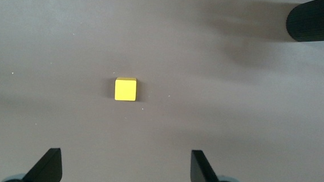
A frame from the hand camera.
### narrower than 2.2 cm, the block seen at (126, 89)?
no

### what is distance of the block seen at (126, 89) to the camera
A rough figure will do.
about 53 cm

